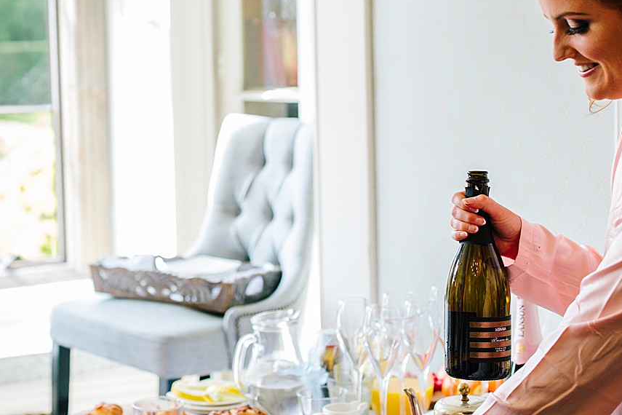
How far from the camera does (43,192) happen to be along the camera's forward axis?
4605 millimetres

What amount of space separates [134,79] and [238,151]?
86cm

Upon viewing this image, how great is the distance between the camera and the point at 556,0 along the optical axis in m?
1.50

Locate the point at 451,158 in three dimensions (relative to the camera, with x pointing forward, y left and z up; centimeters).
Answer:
(310, -38, 14)

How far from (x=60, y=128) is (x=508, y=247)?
3.09m

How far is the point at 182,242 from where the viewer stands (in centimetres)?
433

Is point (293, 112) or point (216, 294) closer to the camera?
point (216, 294)

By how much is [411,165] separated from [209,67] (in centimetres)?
134

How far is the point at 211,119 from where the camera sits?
171 inches

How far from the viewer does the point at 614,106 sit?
2.59 m

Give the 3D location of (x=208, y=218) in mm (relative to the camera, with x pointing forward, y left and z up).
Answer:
(3865, 360, -37)

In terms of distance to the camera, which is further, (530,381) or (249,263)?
(249,263)

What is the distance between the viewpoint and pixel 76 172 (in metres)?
4.59

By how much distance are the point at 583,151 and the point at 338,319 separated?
2.82 feet

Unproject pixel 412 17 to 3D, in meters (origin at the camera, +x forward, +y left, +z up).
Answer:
(3.16, -0.29, 0.54)

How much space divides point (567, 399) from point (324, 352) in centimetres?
94

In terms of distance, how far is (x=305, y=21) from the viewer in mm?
3659

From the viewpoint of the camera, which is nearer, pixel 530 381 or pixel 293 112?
pixel 530 381

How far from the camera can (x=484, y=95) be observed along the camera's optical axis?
2976mm

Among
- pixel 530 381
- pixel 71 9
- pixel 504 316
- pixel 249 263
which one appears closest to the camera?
pixel 530 381

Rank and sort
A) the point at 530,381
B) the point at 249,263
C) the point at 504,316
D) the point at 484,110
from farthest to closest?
the point at 249,263 > the point at 484,110 > the point at 504,316 > the point at 530,381

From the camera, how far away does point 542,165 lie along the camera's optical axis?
285cm

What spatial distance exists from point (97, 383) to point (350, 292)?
1.42 metres
